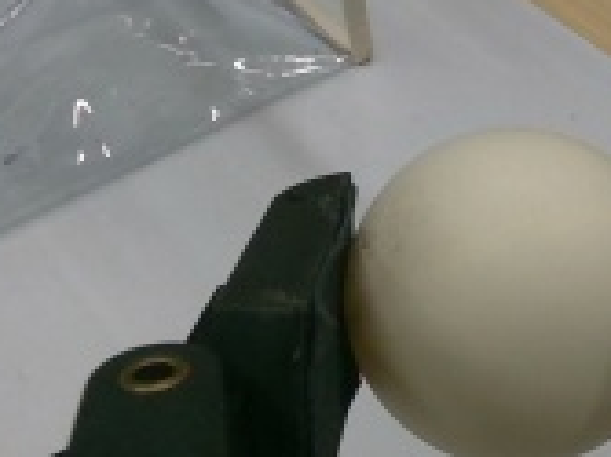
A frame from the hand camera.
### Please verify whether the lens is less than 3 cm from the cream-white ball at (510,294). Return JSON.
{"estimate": false}

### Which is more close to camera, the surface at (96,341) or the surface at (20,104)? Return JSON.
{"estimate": "surface at (96,341)"}

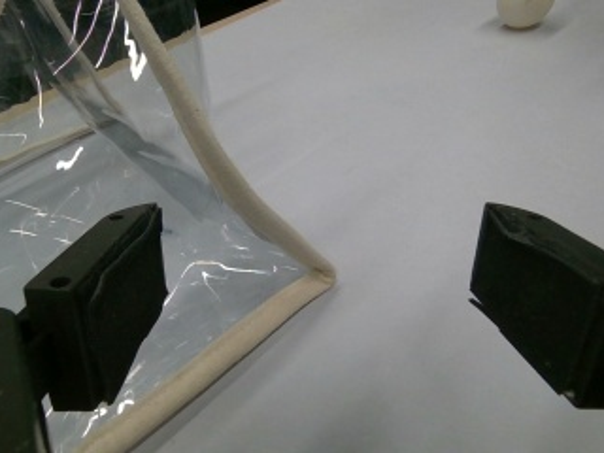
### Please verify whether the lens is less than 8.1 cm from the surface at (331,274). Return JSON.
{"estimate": false}

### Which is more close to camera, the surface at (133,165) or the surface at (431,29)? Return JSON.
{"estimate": "surface at (133,165)"}

